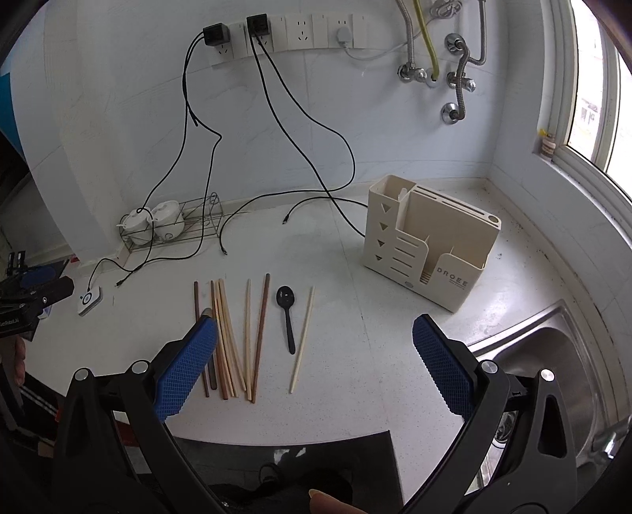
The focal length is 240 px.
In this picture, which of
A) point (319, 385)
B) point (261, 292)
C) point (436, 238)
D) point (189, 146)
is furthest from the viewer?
point (189, 146)

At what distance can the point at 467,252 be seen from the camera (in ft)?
1.10

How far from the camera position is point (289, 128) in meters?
0.52

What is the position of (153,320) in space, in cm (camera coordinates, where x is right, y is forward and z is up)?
(-33.2, 40.8, -14.6)

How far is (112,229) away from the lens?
50.8 cm

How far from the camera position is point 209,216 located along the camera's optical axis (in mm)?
646

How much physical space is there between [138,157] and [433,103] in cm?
79.8

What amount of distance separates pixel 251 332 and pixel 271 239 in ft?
0.78

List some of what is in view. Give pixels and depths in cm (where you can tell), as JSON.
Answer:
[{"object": "white charger puck", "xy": [89, 301]}, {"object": "beige utensil holder", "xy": [430, 241], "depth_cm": 37.6}, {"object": "black spoon", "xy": [287, 316], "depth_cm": 39.7}, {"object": "white counter", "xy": [347, 316], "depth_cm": 39.7}, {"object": "steel sink", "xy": [553, 363]}]

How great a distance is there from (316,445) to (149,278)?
51.2 centimetres

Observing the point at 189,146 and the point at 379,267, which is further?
the point at 189,146

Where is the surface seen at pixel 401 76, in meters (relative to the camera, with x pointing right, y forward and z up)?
(0.207, 0.442, 0.410)

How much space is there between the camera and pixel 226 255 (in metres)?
0.53

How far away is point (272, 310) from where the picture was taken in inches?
16.38

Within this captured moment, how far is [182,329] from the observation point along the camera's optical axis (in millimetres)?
392

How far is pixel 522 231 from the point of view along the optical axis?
1.677ft

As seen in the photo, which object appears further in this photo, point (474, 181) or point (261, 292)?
point (474, 181)

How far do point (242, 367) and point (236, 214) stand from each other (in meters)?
0.43
